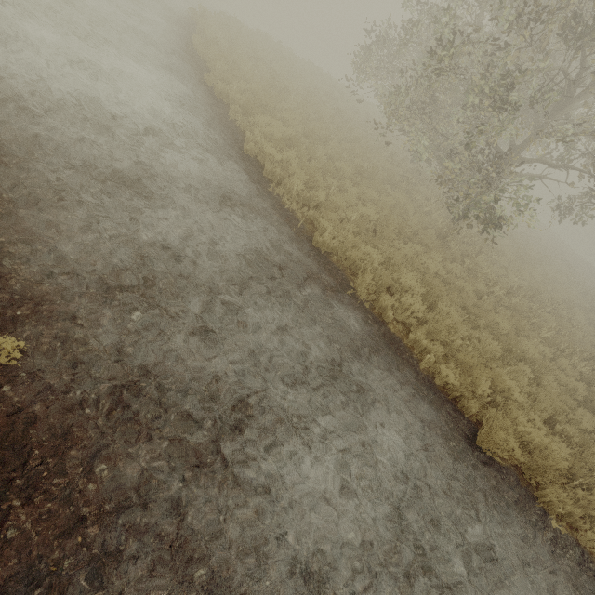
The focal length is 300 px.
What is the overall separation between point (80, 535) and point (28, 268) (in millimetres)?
2941

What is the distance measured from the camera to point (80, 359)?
10.6ft

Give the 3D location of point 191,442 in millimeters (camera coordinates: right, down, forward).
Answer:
(-1172, 1602, 3275)

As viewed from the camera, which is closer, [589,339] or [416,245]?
[416,245]

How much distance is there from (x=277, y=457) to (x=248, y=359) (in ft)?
4.43

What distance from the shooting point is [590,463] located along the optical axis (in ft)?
20.4

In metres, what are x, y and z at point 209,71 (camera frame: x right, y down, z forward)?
(-3.47, -8.93, 11.73)

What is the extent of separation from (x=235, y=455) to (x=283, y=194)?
6.55 meters

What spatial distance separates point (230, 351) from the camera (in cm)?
426

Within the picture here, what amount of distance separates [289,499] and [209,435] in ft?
3.86

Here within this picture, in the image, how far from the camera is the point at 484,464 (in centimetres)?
536

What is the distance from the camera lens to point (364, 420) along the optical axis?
15.3 feet

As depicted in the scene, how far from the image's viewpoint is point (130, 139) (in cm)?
631

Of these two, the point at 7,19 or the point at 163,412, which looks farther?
the point at 7,19

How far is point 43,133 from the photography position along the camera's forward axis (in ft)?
16.8

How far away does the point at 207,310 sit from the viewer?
451cm

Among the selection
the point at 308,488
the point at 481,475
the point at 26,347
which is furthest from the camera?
the point at 481,475

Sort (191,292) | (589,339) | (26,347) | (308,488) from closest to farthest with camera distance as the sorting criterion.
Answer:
(26,347) → (308,488) → (191,292) → (589,339)

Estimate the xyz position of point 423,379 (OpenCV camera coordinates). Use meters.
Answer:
(2.55, 1.66, 6.02)

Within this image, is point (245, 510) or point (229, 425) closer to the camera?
point (245, 510)

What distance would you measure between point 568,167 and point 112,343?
15585mm

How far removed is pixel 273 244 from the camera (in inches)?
255
